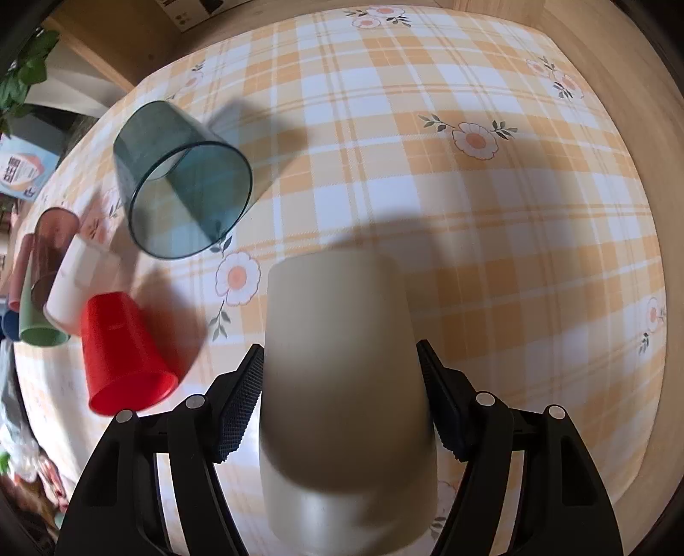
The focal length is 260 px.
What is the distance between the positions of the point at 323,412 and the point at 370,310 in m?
0.036

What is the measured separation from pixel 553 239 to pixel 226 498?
0.276m

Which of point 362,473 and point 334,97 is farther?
point 334,97

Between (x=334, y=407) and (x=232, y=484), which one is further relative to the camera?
(x=232, y=484)

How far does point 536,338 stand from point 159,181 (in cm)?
27.9

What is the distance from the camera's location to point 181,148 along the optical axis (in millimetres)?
83

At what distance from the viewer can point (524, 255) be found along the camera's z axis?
0.120m

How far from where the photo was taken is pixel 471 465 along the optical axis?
49 millimetres

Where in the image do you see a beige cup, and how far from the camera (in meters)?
(346,385), 0.073 meters

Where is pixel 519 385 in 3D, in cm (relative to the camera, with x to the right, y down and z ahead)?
(10.2, 5.6, 11.4)

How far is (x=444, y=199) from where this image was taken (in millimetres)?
130

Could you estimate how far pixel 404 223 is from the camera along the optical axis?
0.433 feet

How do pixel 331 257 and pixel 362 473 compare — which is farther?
pixel 331 257

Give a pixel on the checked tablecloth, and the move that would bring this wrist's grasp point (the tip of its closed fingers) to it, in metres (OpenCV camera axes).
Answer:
(492,214), offset (0.085, -0.075, -0.004)

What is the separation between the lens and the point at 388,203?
0.439 feet

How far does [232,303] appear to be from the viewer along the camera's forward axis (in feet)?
0.463

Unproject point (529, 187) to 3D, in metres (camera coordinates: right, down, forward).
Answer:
(0.117, -0.059, 0.122)

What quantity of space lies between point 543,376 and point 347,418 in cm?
12.5

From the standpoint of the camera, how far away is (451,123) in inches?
5.24

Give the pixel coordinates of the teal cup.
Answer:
(184, 184)
